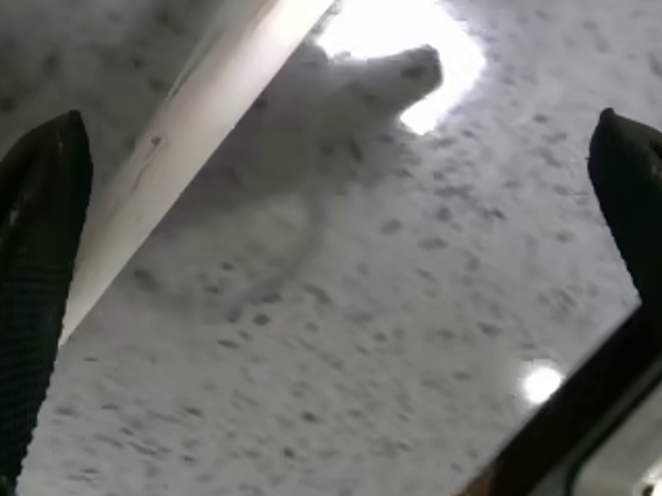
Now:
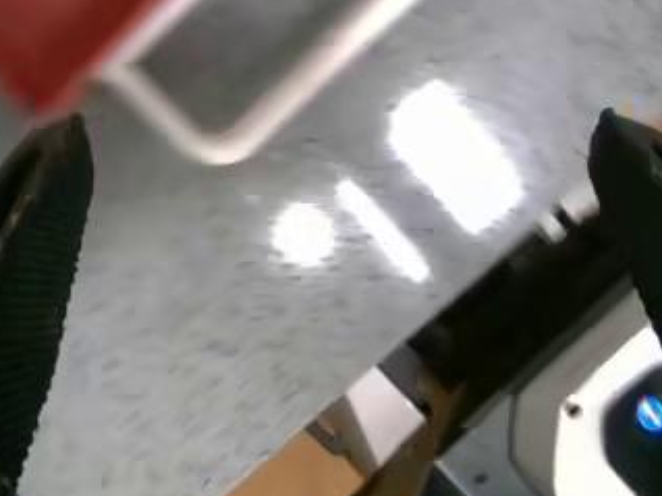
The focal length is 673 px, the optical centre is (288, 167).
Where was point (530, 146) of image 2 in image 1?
[596, 233]
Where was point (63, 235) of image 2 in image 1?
on the gripper
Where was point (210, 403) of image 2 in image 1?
out of view
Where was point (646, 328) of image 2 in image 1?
out of view
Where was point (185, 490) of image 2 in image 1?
out of view
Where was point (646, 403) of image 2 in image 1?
out of view
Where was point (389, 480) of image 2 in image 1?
out of view
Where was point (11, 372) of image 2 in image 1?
on the gripper
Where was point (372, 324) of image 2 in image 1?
out of view
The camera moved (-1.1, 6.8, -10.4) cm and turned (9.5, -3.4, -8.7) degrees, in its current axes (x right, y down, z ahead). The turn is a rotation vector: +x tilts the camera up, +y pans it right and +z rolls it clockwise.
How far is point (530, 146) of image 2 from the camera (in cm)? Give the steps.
Same point in image 1: (596, 233)
Lens distortion: small
Without the rotation = (596, 233) rotated by (-9.5, 3.4, 8.7) degrees = (635, 405)
Parallax in y = 405 - 146 = 259 px
Pixels from centre = 405 - 167 = 238 px
Depth = (focal length * move down - pixels from centre * move ahead) / parallax = (673 * 6.8 - 238 * (-10.4)) / 259 = (4576.4 - (-2475.2)) / 259 = 7051.6 / 259 = 27.2 cm
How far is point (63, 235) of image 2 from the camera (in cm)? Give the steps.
Same point in image 1: it moves with the camera, so can't triangulate
Estimated depth: about 10.4 cm
